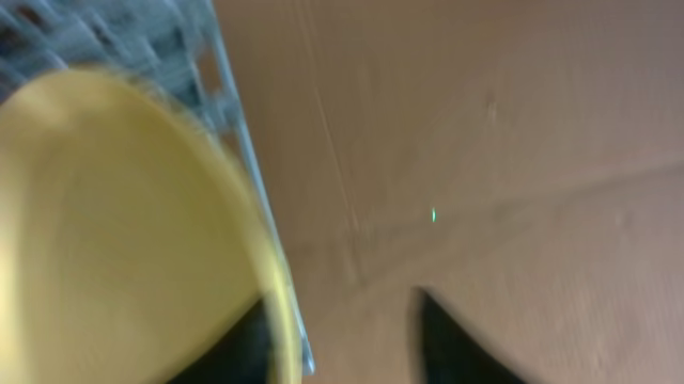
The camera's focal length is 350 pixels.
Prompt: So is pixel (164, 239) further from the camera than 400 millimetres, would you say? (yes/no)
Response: No

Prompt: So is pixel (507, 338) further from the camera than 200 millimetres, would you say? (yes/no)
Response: Yes

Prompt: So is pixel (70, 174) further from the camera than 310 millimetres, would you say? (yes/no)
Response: No

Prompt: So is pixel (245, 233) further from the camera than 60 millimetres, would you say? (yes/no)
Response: Yes

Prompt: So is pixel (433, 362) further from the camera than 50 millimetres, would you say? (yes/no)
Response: Yes

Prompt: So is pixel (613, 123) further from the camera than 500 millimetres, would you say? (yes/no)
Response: No

